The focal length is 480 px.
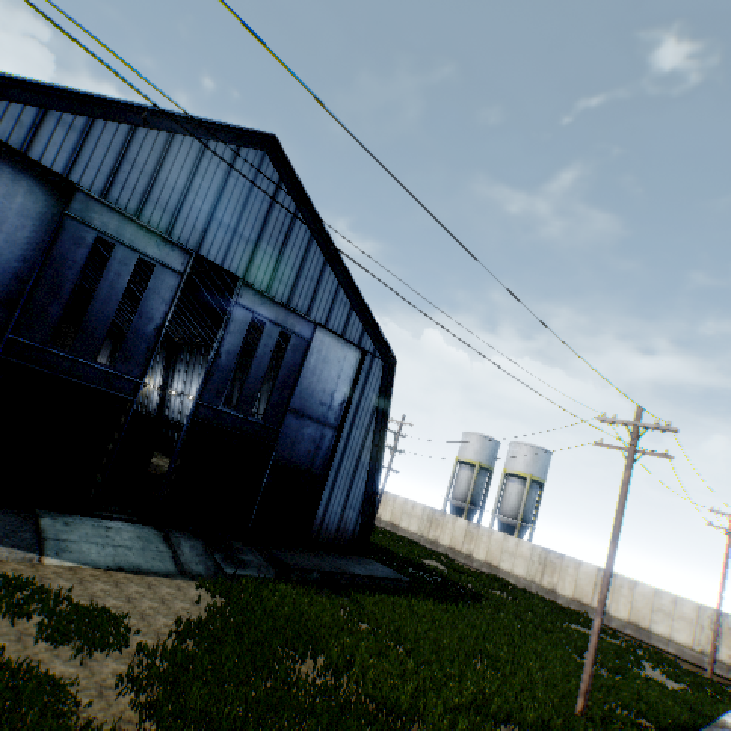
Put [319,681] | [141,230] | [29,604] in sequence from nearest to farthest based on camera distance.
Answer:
[29,604]
[319,681]
[141,230]

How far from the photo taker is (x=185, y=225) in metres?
18.5

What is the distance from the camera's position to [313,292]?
2337cm

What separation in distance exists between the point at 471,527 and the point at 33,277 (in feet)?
131

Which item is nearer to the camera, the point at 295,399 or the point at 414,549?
the point at 295,399

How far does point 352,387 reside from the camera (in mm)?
25472

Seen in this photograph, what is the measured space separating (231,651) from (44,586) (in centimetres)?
482

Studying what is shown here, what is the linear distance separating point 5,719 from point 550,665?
1820cm

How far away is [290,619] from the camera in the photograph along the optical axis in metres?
14.5

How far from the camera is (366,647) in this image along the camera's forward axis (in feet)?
48.3

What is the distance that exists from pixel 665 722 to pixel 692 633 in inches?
757

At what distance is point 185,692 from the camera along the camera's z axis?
29.5 ft

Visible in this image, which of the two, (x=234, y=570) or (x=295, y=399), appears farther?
(x=295, y=399)

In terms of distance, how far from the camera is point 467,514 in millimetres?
52839

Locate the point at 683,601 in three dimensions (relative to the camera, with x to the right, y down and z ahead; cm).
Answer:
(2079, 1559, 3358)

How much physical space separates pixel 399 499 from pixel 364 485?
24.9m

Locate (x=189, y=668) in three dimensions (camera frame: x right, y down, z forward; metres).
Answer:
(-3.73, 6.39, 9.93)

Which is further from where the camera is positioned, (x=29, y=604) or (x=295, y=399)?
(x=295, y=399)

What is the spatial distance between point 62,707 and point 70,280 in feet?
42.1

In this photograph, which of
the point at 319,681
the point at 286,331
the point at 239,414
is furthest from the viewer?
the point at 286,331

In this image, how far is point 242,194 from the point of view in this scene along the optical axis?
66.4 feet

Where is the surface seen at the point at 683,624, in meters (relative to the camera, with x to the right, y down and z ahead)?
(20.54, 16.87, 33.17)

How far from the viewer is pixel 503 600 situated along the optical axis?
30526 mm
